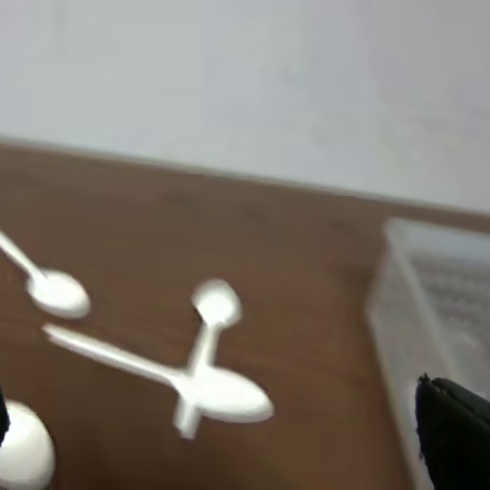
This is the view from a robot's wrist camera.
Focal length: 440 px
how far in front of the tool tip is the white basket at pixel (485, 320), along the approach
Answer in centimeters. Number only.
24.4
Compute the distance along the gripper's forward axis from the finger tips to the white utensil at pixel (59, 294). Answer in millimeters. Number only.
225
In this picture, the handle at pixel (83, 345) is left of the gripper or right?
left
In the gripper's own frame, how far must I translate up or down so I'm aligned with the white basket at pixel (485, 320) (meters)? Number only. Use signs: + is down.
0.154
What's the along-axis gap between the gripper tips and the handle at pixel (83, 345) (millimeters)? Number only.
182
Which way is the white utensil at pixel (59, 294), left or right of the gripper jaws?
left
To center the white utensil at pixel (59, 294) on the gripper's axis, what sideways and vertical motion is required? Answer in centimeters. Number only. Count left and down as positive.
[11.6, 11.6]
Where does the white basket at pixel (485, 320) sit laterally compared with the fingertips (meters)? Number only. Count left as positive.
-0.243
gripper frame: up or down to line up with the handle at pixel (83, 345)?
down
